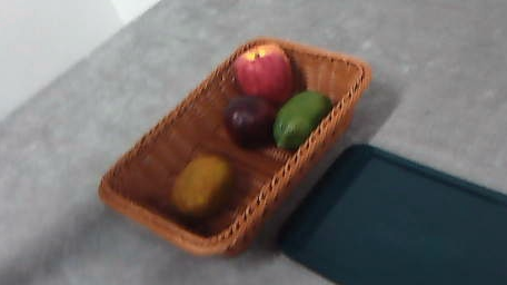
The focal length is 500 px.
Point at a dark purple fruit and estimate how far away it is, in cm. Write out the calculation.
Position in the image: (249, 115)
Endpoints: (249, 96), (249, 146)
Apparent size = 146 − 96 = 50 px
Physical size ≈ 5.6 cm
Depth = focal length × physical size / apparent size = 500 × 5.6 / 50 = 56.0 cm
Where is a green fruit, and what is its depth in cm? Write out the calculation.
Position in the image: (301, 114)
Endpoints: (276, 143), (318, 94)
Apparent size = √((318 − 276)² + (143 − 94)²) = 65 px
Physical size ≈ 7.2 cm
Depth = focal length × physical size / apparent size = 500 × 7.2 / 65 = 55.4 cm
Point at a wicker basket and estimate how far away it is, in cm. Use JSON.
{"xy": [136, 186], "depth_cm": 56.1}
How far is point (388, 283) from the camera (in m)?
0.460
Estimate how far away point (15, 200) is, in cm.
63.8
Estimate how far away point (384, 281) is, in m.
0.462
